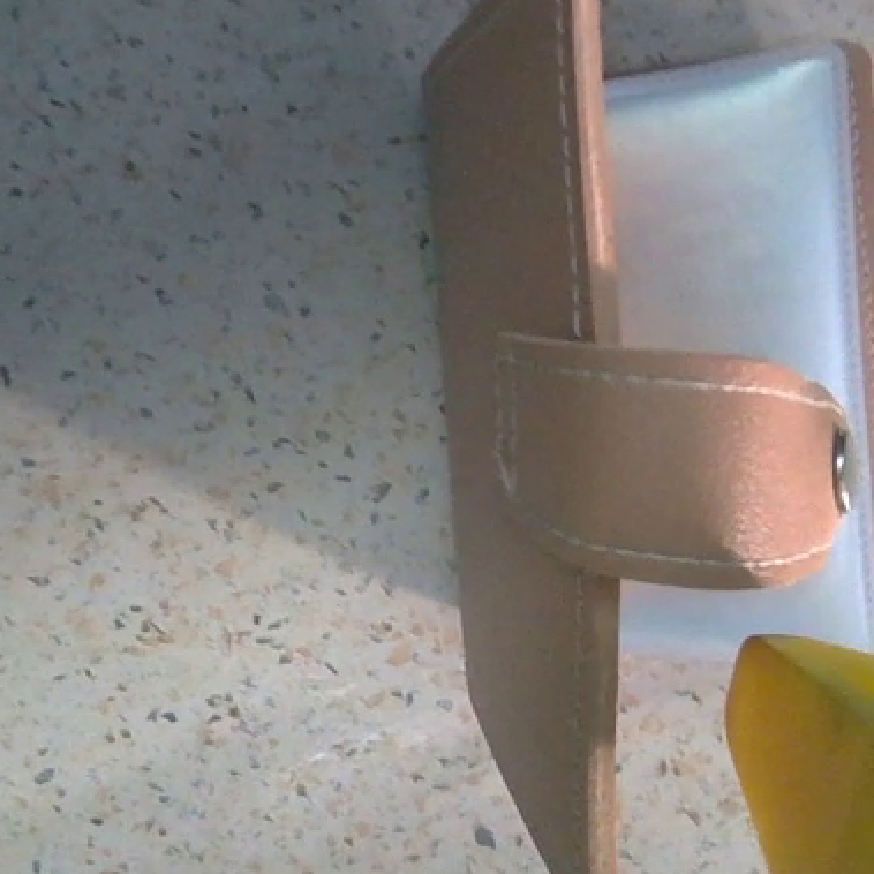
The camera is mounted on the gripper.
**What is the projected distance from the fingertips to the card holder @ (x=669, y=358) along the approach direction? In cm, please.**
0.9 cm

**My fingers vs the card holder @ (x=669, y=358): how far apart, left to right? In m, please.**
Right: 0.031 m

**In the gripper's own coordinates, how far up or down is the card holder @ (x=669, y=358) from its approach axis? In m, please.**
Up: 0.033 m

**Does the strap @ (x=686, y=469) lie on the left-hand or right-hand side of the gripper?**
Right

